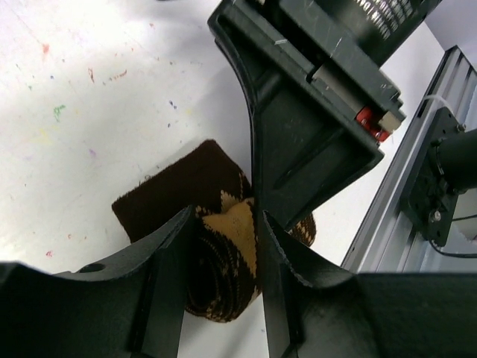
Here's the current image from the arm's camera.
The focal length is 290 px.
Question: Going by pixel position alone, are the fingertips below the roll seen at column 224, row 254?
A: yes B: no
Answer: B

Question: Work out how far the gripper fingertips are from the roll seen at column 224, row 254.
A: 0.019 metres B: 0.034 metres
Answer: A

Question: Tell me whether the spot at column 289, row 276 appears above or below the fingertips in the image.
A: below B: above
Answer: A

